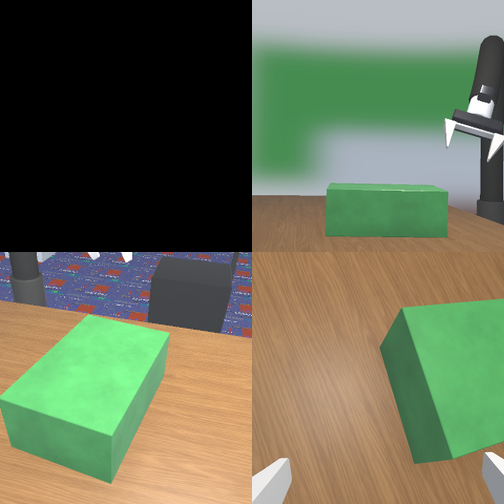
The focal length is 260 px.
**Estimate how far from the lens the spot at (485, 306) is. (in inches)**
11.2 inches

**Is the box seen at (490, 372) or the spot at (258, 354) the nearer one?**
the box seen at (490, 372)

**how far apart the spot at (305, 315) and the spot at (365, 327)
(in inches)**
3.0 inches

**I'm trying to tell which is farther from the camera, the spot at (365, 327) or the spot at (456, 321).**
the spot at (365, 327)

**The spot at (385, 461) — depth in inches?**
11.5 inches

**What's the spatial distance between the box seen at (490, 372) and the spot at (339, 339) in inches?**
7.1 inches

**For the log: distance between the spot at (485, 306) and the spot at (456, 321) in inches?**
1.8 inches

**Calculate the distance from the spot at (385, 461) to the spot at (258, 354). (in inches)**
7.3 inches

